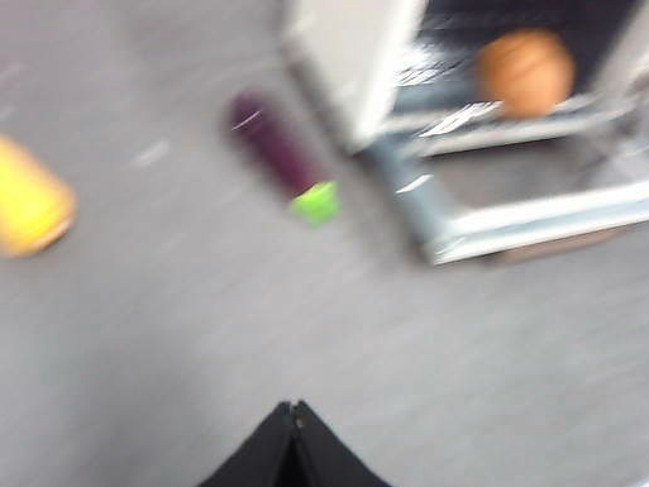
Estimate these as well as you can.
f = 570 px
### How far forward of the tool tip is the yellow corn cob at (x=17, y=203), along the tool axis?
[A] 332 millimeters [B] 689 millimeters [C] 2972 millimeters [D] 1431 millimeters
A

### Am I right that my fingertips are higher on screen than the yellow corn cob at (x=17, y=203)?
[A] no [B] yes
A

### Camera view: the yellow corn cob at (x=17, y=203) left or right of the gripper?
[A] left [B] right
A

